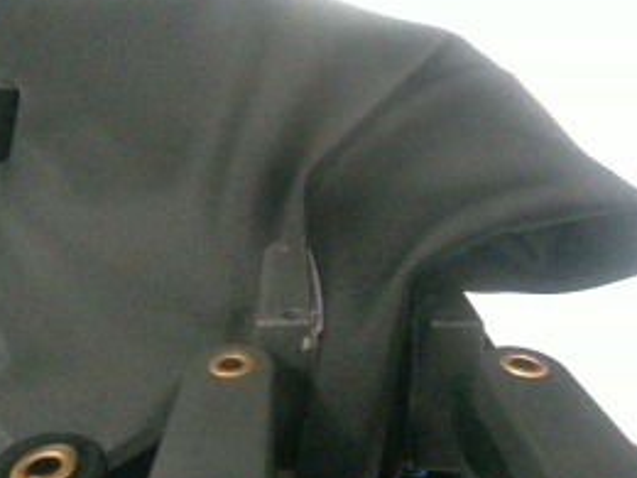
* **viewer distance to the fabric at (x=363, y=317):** 82 mm
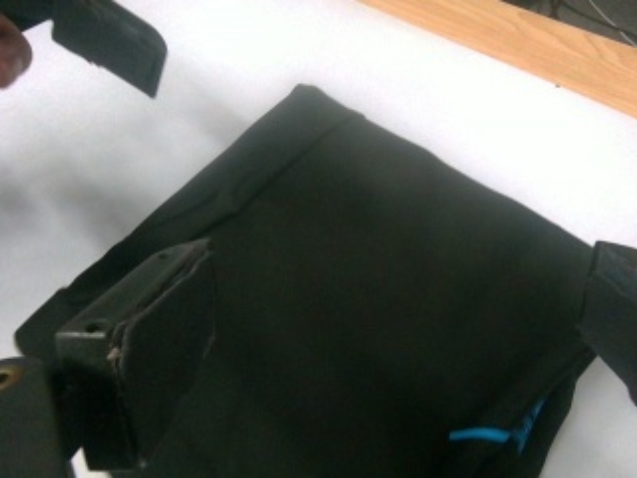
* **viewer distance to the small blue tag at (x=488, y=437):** 152 mm
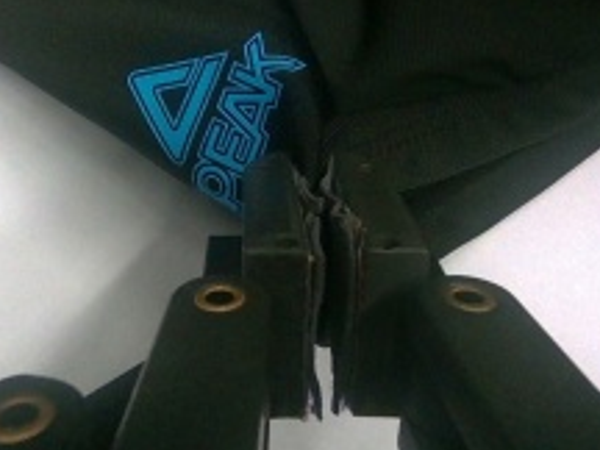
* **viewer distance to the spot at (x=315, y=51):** 152 mm
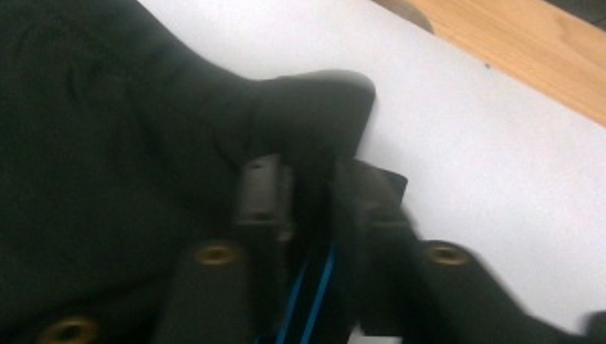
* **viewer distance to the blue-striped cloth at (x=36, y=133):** 123 mm
